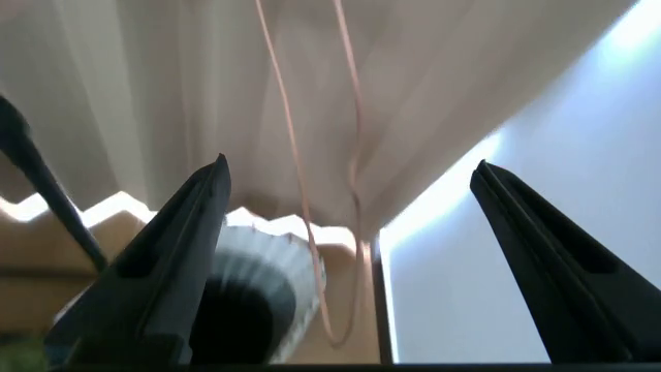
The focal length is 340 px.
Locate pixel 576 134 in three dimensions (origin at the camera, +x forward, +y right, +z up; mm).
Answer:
(563, 421, 90)

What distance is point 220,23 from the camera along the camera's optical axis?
1.753 ft

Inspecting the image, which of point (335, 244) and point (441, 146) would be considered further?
point (335, 244)

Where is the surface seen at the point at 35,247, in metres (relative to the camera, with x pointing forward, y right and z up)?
(0.897, -0.789, -0.160)

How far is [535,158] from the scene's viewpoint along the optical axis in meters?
0.626

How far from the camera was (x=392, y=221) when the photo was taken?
3.508 ft

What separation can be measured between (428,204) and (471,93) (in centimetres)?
34.1

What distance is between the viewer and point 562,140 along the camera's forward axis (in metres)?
0.582

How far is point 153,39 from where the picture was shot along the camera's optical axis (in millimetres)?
542

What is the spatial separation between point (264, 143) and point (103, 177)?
1.481 feet

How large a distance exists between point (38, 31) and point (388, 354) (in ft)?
3.630

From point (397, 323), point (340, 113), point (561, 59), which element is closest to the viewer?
point (561, 59)

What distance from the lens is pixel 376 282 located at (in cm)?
115.7

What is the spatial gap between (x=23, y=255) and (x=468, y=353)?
1.145 meters

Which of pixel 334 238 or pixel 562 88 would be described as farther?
pixel 334 238

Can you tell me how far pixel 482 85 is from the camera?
671 mm

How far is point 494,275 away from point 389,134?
0.403m

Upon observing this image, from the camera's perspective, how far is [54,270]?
886 millimetres

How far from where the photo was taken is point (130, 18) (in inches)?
19.80

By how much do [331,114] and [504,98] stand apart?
358mm

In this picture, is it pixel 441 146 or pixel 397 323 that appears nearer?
pixel 441 146

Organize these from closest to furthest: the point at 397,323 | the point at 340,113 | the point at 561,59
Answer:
1. the point at 561,59
2. the point at 340,113
3. the point at 397,323

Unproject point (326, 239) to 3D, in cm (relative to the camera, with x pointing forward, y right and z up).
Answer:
(119.7, -0.4, -18.2)
